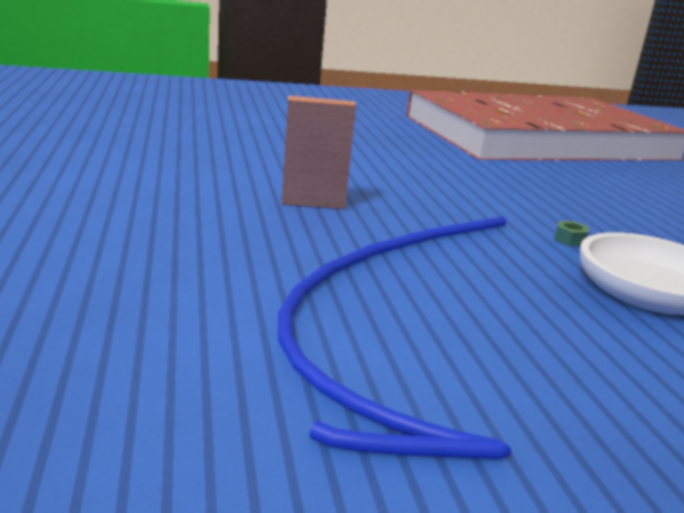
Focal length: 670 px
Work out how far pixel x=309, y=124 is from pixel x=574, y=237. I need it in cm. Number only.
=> 15.0
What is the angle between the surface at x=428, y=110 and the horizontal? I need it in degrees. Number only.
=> 89
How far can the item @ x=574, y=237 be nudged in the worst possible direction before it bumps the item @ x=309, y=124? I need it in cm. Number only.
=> 11.3
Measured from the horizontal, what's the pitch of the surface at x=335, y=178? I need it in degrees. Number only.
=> 90
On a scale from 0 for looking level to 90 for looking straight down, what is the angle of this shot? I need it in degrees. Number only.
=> 24
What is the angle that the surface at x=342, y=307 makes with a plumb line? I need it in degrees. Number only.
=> 90
